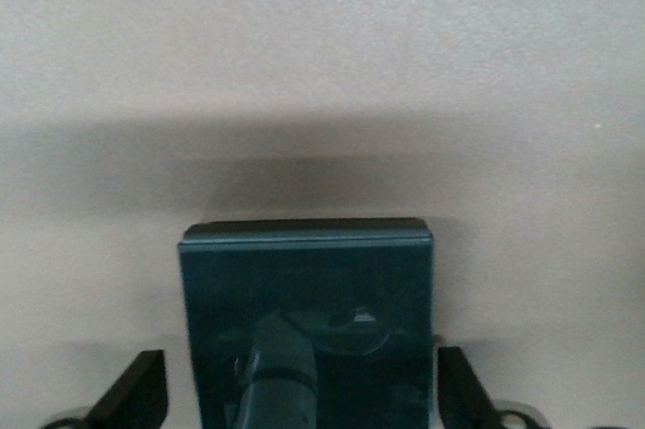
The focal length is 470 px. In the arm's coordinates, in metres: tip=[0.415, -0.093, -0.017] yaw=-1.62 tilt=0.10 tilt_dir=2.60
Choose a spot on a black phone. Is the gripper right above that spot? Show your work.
Black phone: at (311, 339)
Where the gripper would land: (302, 358)
Gap right in the picture ~ 0.007 m
Gap up in the picture ~ 0.024 m
Picture right, in the arm's axes = (cos(yaw), sin(yaw)) = (cos(-1.62), sin(-1.62)) = (-0.049, -0.999)
Picture up, in the arm's axes = (-sin(yaw), cos(yaw)) = (0.999, -0.049)
Move = gap right * picture right + gap up * picture up = 0.007 * (-0.049, -0.999) + 0.024 * (0.999, -0.049) = (0.024, -0.008) m
Target = tip + move = (0.415, -0.093) + (0.024, -0.008) = (0.439, -0.101) m
Length of the move = sqrt(0.024**2 + (-0.008)**2) = 0.025 m
Lined up (within 0.02 m)? 0.025 >= 0.02, so no
